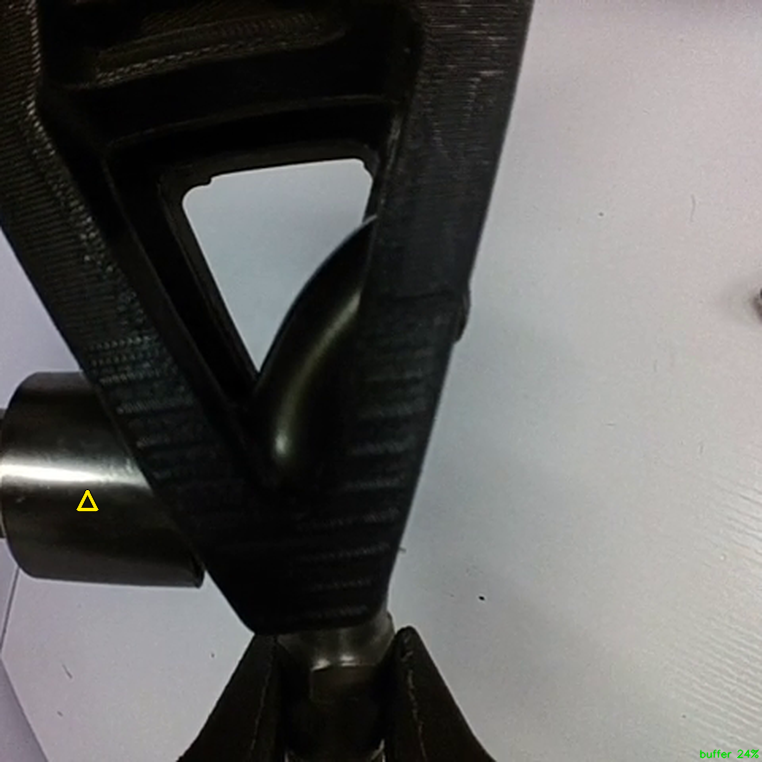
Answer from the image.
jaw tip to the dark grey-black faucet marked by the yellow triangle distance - 5.5 cm.
